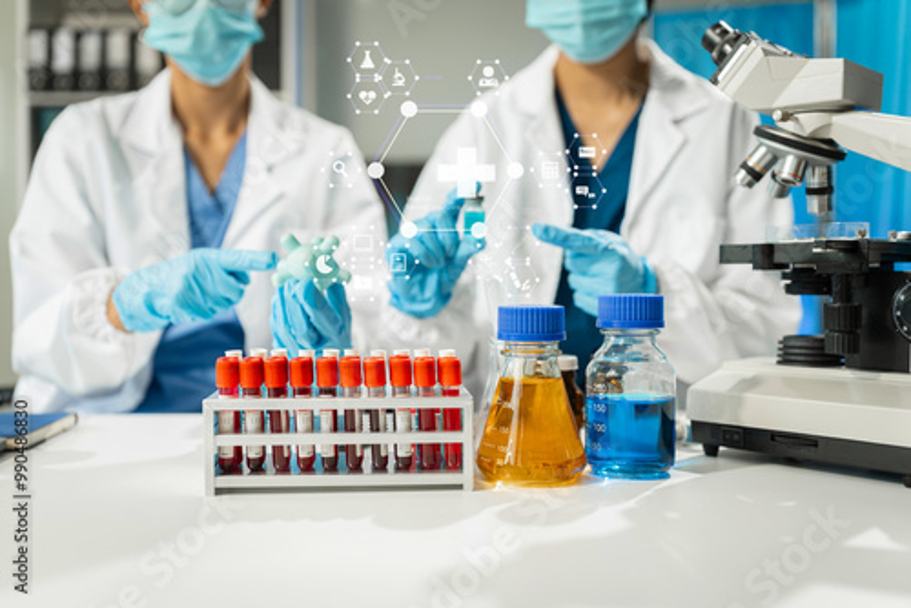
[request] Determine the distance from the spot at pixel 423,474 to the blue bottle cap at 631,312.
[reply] 0.216 meters
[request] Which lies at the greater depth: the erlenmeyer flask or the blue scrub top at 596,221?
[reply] the blue scrub top
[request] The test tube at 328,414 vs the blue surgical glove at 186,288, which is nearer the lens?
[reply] the test tube
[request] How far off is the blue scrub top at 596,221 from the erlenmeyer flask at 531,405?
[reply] 0.518 meters
